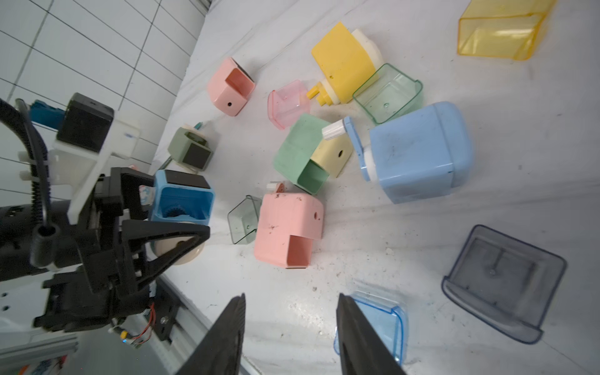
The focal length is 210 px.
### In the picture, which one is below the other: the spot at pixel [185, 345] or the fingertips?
In the picture, the spot at pixel [185, 345] is below the fingertips.

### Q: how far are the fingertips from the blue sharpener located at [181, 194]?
The straight-line distance between the gripper tips and the blue sharpener located at [181, 194] is 18.6 cm.

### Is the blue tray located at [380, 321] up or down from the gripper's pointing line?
In gripper coordinates, the vertical direction toward the blue tray located at [380, 321] is down.

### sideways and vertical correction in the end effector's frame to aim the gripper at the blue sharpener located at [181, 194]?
The in-plane displacement from the gripper axis to the blue sharpener located at [181, 194] amounts to 12.2 cm to the left and 2.2 cm down.

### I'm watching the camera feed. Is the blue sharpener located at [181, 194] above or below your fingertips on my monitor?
In the photo, the blue sharpener located at [181, 194] is above the fingertips.

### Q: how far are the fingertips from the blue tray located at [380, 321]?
The straight-line distance between the gripper tips and the blue tray located at [380, 321] is 16.0 cm.

